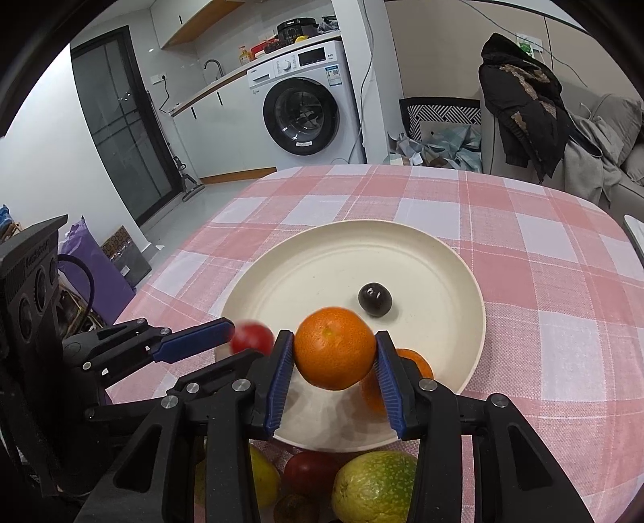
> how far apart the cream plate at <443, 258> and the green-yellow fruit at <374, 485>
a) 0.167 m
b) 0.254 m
a)
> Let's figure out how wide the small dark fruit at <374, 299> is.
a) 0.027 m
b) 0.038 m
a)
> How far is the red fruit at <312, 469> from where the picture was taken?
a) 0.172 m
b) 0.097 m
b)
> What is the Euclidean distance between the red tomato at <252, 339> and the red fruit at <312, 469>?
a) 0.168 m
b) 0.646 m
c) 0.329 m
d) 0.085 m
d)
